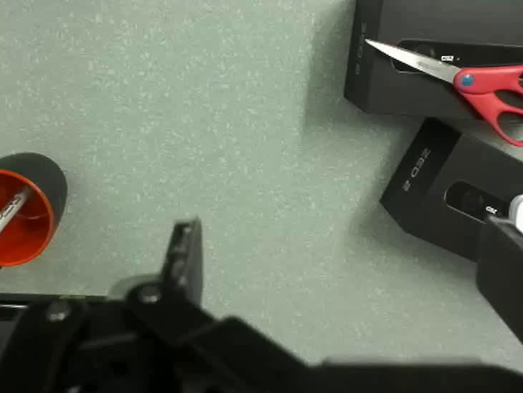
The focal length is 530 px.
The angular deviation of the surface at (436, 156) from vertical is 4°.
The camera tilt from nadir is 21°.
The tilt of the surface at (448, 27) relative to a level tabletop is 2°.
